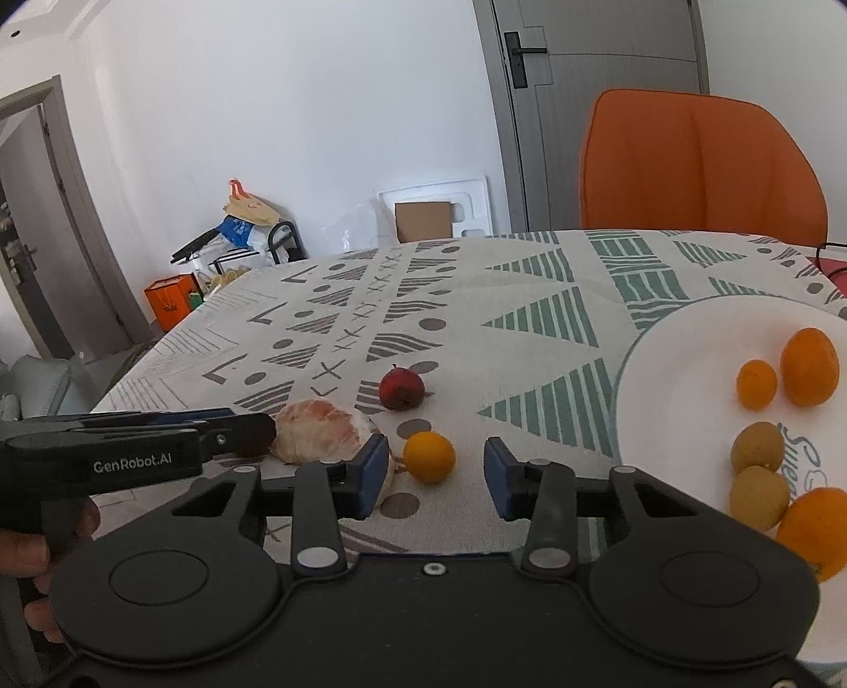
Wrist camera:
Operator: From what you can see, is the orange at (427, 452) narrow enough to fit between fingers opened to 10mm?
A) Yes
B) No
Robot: B
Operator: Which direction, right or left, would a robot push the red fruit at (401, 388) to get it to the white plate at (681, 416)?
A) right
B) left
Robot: A
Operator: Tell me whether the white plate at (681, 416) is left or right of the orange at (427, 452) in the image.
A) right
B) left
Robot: A
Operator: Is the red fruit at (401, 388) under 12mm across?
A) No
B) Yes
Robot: A
